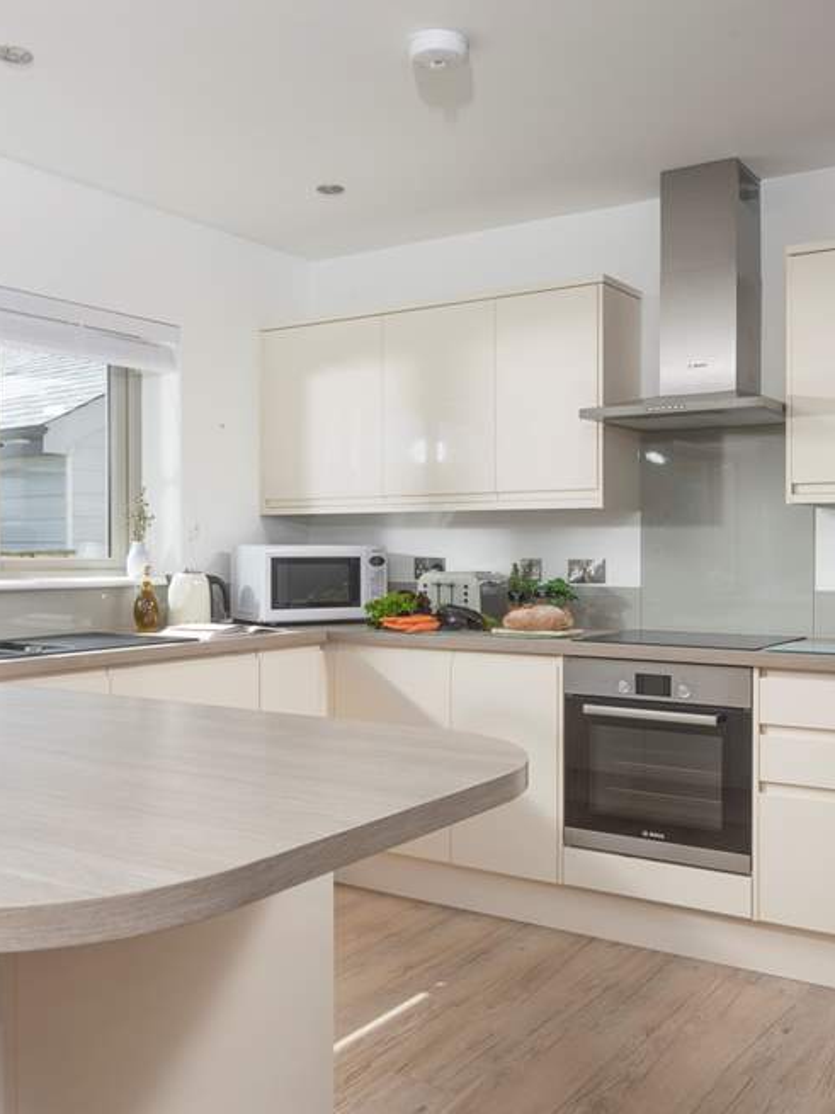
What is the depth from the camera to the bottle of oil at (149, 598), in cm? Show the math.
Opposite edges: (144, 565), (148, 633)
Actual span across the view ≈ 23.7 cm
Apparent span = √((148 - 144)² + (633 - 565)²) = 68 px
Focal length ≈ 1080 px
Depth = focal length × actual span / apparent span = 1080 × 23.7 / 68 = 376.4 cm
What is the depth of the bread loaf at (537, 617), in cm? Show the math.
Opposite edges: (502, 619), (574, 619)
Actual span across the view ≈ 24.6 cm
Apparent span = 574 - 502 = 72 px
Depth = focal length × actual span / apparent span = 1080 × 24.6 / 72 = 369.0 cm
